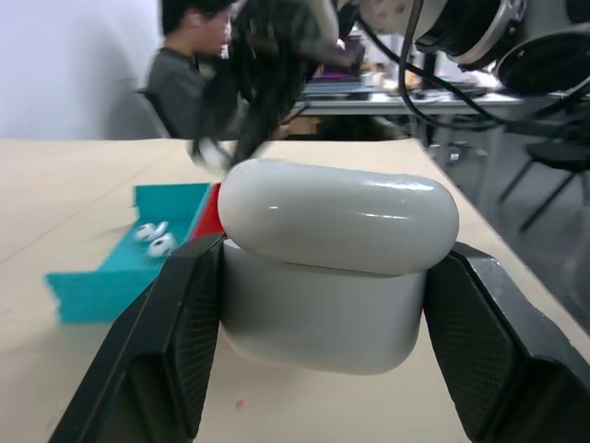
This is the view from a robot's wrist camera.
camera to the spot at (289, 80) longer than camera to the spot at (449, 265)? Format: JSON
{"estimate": true}
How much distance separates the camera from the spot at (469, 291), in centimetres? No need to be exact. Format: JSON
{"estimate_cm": 7}
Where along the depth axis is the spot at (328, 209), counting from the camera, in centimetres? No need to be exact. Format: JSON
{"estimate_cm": 7}
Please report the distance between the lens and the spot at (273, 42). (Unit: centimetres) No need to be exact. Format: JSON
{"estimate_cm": 20}
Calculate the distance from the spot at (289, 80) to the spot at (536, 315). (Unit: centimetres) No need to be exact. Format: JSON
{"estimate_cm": 19}
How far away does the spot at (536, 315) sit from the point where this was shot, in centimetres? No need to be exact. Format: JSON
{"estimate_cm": 6}
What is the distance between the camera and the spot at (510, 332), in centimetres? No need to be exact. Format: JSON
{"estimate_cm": 6}
